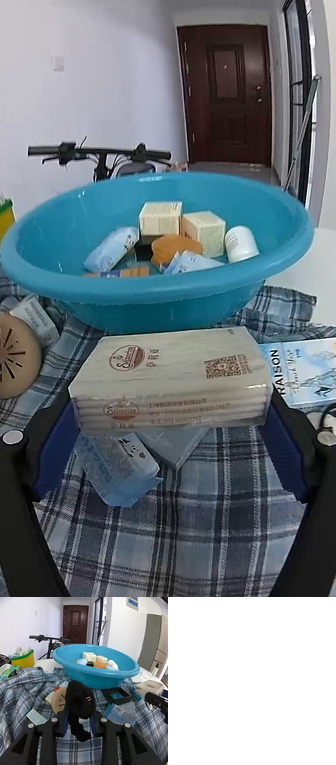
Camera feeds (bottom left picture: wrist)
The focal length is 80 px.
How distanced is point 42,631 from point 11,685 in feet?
4.968

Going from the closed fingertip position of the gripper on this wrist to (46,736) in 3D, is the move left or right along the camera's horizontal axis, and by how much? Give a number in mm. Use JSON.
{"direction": "left", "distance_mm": 22}

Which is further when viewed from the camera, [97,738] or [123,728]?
[97,738]

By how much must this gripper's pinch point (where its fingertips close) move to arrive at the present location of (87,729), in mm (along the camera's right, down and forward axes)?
(17, 73, 32)

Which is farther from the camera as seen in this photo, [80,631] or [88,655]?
[80,631]

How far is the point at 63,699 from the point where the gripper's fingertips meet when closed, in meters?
0.060

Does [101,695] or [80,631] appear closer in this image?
[101,695]

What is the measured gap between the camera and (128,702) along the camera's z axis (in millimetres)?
208

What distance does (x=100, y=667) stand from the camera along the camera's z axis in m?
0.333

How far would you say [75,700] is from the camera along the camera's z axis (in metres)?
0.087

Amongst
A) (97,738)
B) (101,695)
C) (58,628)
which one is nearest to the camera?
(97,738)

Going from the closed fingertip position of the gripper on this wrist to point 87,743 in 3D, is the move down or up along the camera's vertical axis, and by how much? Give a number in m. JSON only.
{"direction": "down", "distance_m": 0.095}

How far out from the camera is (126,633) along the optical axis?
124.8 centimetres

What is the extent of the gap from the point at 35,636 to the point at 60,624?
2.866 metres

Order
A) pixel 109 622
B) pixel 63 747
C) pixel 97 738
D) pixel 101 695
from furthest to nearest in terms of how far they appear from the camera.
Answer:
pixel 109 622 > pixel 101 695 > pixel 97 738 > pixel 63 747

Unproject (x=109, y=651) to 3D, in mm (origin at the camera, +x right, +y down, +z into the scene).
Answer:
(143, -165, 412)

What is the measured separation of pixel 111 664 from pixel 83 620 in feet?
12.840

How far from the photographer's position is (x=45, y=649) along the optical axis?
1.485 m

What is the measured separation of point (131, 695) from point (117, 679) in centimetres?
6.7

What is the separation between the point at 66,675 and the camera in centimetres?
30.5

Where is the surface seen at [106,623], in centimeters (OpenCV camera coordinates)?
(48.3, -120.0, 128.1)

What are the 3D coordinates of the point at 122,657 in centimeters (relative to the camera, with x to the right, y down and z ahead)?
(19.9, -12.3, 36.0)

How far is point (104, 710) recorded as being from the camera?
0.205 metres

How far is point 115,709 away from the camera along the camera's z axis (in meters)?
0.173

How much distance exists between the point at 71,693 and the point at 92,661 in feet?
1.053

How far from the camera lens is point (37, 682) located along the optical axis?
232 mm

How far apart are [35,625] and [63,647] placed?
109.0cm
